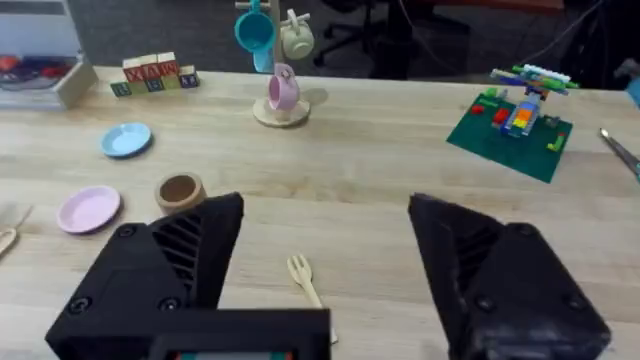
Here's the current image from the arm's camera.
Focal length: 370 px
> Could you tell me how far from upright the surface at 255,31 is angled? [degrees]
2 degrees
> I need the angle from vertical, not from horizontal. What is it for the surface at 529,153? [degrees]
89 degrees
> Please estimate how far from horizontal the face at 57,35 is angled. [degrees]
78 degrees
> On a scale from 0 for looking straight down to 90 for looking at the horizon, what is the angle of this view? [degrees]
41 degrees
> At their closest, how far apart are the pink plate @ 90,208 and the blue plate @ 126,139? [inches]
3 inches
